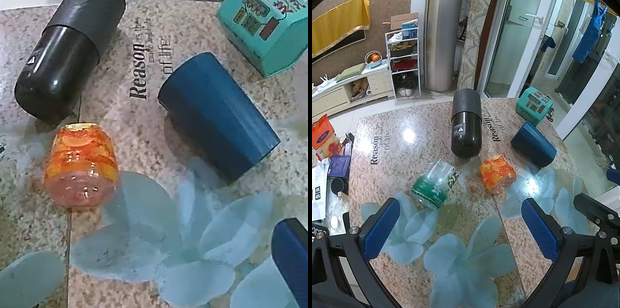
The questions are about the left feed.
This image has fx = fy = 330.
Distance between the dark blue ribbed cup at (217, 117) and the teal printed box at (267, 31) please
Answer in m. Somewhere around 0.126 m.
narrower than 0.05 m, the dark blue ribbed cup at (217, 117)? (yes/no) No.
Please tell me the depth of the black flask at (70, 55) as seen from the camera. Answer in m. Estimated at 0.325 m.
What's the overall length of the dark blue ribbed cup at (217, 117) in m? 0.116 m.
